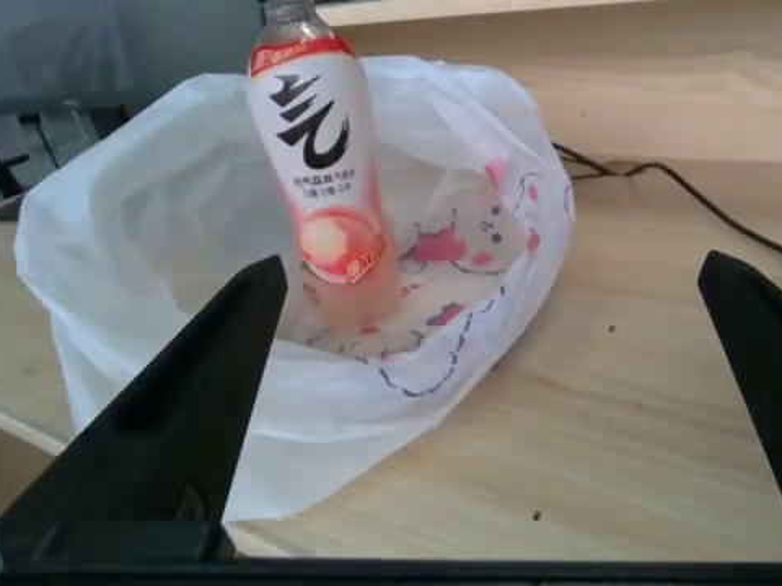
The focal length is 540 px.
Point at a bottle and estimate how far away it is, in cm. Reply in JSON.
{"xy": [308, 83], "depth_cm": 27.2}
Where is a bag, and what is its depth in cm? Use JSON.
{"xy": [157, 214], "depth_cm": 33.0}
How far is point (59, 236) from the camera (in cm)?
25.6
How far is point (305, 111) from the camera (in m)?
0.276
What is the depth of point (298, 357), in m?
0.269
